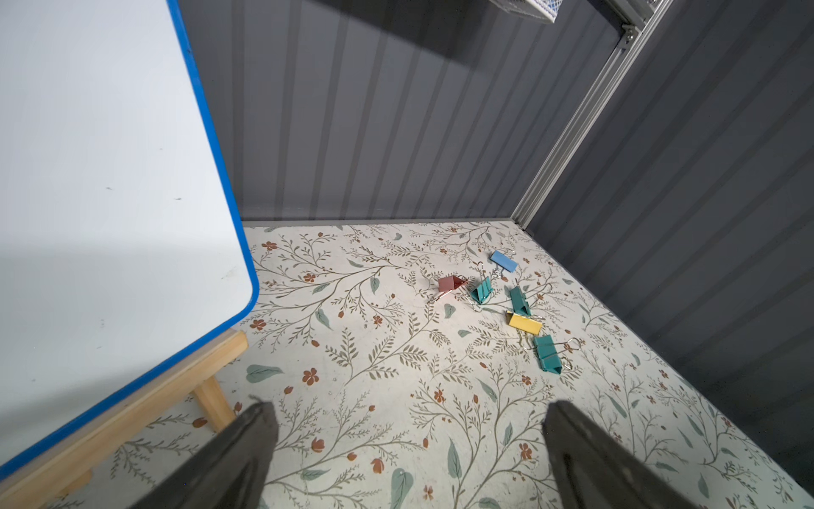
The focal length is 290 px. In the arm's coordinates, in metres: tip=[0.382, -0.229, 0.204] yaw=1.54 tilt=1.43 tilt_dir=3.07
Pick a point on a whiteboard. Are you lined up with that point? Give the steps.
Whiteboard: at (128, 278)
Where the gripper would land if it went straight down: below the image
Offset right in the image ≈ -0.144 m
Offset up in the image ≈ 0.072 m
Image right, in the arm's axes = (cos(yaw), sin(yaw)) = (cos(1.54), sin(1.54)) = (0.031, 1.000)
Image up, in the arm's axes = (-sin(yaw), cos(yaw)) = (-1.000, 0.031)
Move = offset right × image right + offset up × image up = -0.144 × (0.031, 1.000) + 0.072 × (-1.000, 0.031) = (-0.076, -0.142) m
Target = tip + move = (0.382, -0.229) + (-0.076, -0.142) = (0.306, -0.371) m
Distance to move = √((-0.076)² + (-0.142)²) = 0.161 m
Lined up (within 0.02 m)? 0.161 ≥ 0.02, so no
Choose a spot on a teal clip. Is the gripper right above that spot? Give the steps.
Teal clip: at (521, 306)
Where the gripper would land if it went straight down: below the image
Offset right in the image ≈ 0.254 m
Offset up in the image ≈ 0.292 m
Image right, in the arm's axes = (cos(yaw), sin(yaw)) = (cos(1.54), sin(1.54)) = (0.031, 1.000)
Image up, in the arm's axes = (-sin(yaw), cos(yaw)) = (-1.000, 0.031)
Move = offset right × image right + offset up × image up = 0.254 × (0.031, 1.000) + 0.292 × (-1.000, 0.031) = (-0.284, 0.263) m
Target = tip + move = (0.382, -0.229) + (-0.284, 0.263) = (0.098, 0.034) m
Distance to move = √((-0.284)² + 0.263²) = 0.387 m
Lined up (within 0.02 m)? 0.387 ≥ 0.02, so no
